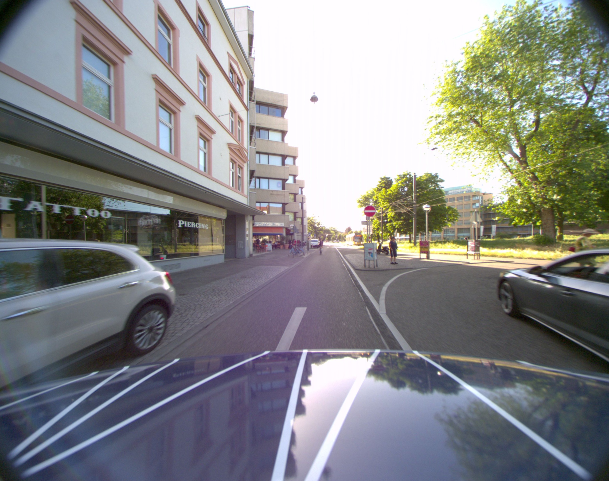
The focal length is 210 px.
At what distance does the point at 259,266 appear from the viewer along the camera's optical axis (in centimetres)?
1343

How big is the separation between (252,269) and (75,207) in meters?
8.65

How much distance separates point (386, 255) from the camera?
19870 millimetres

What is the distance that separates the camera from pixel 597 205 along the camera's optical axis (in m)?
21.6

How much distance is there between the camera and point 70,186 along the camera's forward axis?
5.58 metres

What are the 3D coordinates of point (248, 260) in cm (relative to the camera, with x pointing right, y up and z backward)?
(-437, -136, -1646)

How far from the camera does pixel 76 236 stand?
394 inches

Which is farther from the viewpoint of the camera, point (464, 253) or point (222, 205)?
point (464, 253)

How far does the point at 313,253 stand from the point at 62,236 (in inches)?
811

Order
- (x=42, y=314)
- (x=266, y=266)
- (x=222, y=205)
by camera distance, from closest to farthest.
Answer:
(x=42, y=314)
(x=222, y=205)
(x=266, y=266)

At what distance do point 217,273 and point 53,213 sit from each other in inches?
233

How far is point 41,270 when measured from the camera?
205cm

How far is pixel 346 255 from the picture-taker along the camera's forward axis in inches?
821

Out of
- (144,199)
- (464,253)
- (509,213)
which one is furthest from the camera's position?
(509,213)

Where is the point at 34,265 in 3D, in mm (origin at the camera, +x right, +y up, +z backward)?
(-2573, -212, -2029)

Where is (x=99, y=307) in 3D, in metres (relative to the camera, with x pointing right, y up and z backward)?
(-2.29, -0.72, -2.38)

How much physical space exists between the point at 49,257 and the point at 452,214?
5428 cm

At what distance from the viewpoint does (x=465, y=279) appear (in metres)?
8.09

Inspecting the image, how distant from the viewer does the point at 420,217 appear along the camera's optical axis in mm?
32777

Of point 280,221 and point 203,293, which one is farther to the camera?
point 280,221

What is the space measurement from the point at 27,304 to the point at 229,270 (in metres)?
9.83

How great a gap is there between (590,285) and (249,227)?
17644 mm

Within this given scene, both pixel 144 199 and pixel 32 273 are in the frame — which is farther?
pixel 144 199
